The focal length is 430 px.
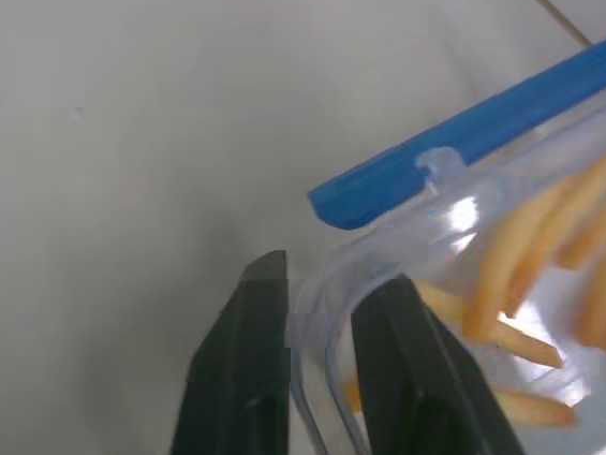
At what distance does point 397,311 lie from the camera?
70mm

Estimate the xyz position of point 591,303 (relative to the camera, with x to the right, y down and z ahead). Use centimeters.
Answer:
(9.6, 2.5, 14.2)

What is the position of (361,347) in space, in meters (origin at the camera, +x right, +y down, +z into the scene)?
(0.011, 0.022, 0.079)

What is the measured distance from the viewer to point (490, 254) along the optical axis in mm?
126

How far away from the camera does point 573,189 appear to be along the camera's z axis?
0.124 meters

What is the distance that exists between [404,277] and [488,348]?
0.079m

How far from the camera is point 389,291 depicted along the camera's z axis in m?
0.073

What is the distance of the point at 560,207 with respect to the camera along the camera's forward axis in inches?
4.99

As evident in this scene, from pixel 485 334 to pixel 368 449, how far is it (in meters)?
0.072

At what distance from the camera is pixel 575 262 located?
0.453 ft

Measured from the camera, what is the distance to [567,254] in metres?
0.135

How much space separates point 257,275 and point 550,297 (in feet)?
0.364

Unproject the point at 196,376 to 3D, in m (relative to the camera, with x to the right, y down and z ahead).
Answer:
(-0.016, 0.023, 0.065)

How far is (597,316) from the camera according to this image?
14.1 centimetres

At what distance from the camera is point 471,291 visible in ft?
0.421
